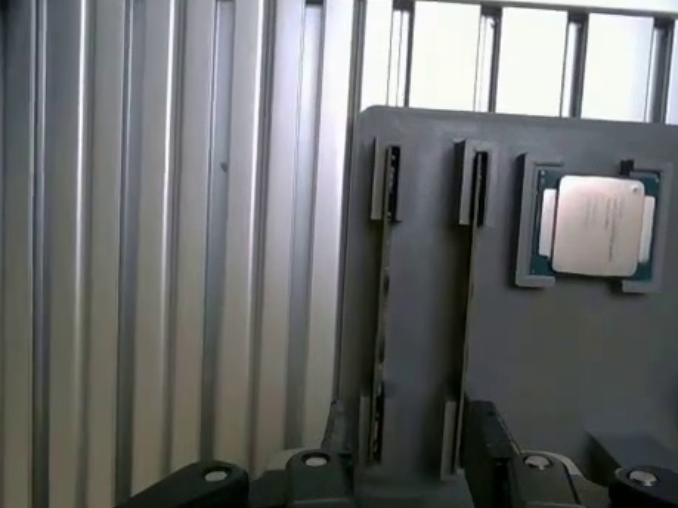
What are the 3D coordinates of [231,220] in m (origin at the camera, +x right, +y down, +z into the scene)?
(-0.049, -0.015, 0.270)

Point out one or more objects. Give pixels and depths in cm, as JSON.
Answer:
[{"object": "matte grey fixture", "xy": [559, 364], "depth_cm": 26.2}, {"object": "square silver processor", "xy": [598, 225], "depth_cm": 24.2}, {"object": "ram", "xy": [380, 316], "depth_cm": 25.8}]

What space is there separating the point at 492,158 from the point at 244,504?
0.172 meters

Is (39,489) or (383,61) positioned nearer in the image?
(383,61)

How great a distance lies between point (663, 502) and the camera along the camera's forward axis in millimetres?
92

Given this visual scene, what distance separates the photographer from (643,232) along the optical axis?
24.3 cm

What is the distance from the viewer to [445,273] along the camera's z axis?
0.260m

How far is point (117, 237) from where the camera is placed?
0.272 metres

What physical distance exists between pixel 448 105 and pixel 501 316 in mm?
99

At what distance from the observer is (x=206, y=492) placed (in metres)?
0.096

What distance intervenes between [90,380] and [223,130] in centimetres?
13.3

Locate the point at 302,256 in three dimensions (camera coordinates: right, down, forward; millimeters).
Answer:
(-17, 1, 271)

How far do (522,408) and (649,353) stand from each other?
2.51 inches

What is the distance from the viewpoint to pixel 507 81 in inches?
10.23

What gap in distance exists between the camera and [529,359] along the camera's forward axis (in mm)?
262

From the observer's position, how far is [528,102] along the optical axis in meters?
0.260
